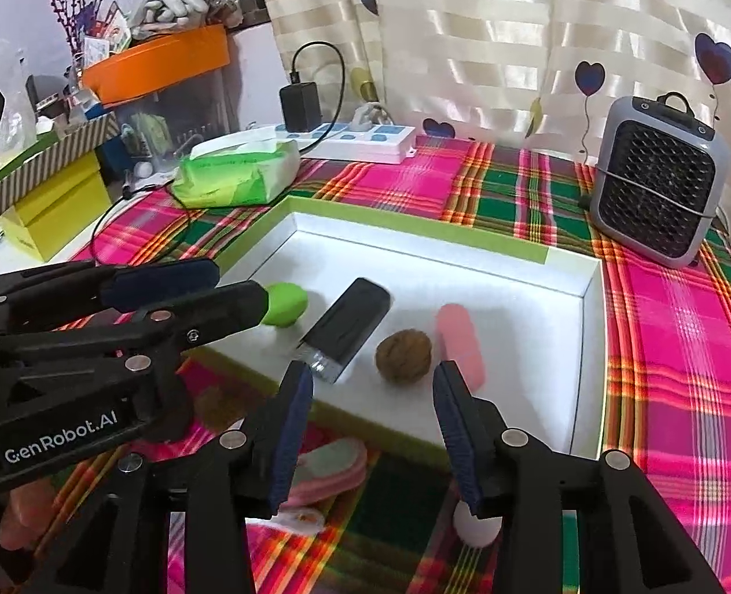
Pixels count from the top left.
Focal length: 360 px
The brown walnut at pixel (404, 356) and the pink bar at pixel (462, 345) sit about 0.030 m from each other.
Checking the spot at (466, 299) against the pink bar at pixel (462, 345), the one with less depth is the pink bar at pixel (462, 345).
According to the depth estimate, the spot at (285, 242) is 0.293 m from the camera.
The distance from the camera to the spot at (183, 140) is 0.491 m.
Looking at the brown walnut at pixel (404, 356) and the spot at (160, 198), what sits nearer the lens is the brown walnut at pixel (404, 356).
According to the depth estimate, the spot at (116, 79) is 0.360 m from the camera.
